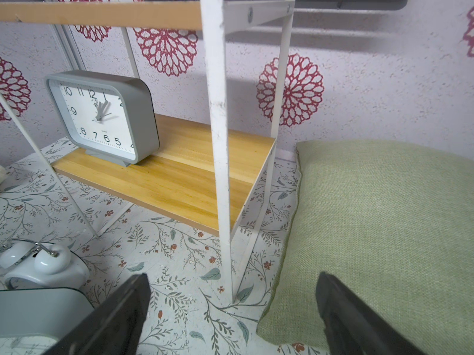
- How much up-down offset separates the grey clock seen at (103, 104) from the TCP's approach line in the tool frame? Reply in plain English.
- Around 49 millimeters up, I think.
- how far is the grey clock seen at (103, 104) off the gripper centerline, left or right? Reply in plain English.
- It's 167 millimeters left.
- What's the distance to the grey clock seen at (103, 104) from the camera position? Reply in plain English.
- Around 253 millimeters.
